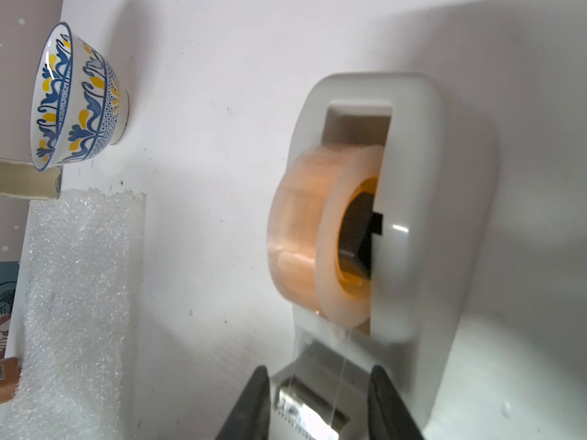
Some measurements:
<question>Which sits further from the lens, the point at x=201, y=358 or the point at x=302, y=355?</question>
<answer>point at x=201, y=358</answer>
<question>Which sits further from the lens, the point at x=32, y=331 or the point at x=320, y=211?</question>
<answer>point at x=32, y=331</answer>
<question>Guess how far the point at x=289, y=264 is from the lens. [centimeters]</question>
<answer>8.7</answer>
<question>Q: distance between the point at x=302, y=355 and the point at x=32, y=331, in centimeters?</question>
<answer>48.5</answer>
